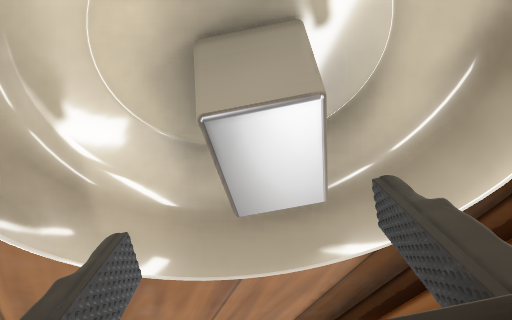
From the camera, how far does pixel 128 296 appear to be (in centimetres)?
16.8

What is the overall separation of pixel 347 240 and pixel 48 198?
0.170 m

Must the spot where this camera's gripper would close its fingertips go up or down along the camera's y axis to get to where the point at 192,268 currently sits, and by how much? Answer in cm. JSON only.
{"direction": "down", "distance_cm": 3.5}

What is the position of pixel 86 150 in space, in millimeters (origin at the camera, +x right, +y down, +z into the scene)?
(-89, -5, 212)

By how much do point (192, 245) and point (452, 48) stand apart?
0.586 ft

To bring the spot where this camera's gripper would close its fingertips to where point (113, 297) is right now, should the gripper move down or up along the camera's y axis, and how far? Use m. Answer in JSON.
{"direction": "down", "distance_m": 0.021}

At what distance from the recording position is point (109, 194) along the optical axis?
0.228m

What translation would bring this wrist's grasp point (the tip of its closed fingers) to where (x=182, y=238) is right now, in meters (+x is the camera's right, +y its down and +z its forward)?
(-0.044, 0.017, 0.066)

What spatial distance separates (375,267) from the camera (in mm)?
451

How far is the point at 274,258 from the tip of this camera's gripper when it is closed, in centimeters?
8.1

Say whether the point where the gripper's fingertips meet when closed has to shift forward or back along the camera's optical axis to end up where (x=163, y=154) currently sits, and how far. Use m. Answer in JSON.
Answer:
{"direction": "forward", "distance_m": 0.050}

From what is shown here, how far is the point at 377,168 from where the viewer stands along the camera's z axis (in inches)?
9.58

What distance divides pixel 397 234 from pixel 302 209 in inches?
4.29

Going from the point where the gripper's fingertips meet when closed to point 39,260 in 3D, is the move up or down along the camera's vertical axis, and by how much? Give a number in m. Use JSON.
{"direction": "down", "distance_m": 0.054}

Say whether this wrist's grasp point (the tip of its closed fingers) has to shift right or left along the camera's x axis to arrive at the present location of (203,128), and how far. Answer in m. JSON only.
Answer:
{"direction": "left", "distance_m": 0.019}

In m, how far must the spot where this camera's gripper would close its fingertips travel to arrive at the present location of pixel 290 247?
0.081

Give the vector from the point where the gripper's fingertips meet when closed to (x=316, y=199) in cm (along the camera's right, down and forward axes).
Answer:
(3.2, -1.1, 2.3)

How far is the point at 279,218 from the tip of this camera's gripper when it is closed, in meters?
0.081

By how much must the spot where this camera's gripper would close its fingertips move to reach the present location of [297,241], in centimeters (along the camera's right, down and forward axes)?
(2.7, 2.0, 7.5)

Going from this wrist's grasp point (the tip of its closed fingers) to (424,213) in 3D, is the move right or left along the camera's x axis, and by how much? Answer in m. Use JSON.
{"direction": "right", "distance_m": 0.056}
